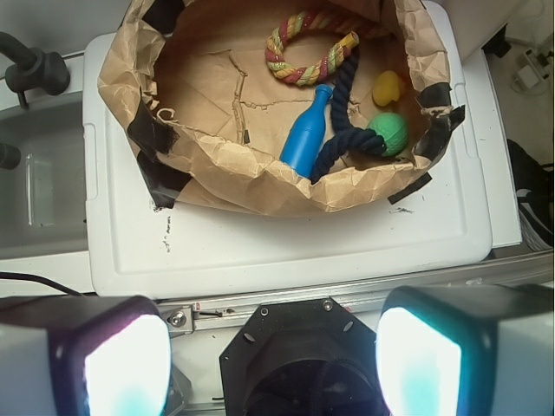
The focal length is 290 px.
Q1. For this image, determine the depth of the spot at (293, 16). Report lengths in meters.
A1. 0.281 meters

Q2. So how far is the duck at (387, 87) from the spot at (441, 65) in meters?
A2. 0.079 meters

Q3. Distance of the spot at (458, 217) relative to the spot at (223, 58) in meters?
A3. 0.296 meters

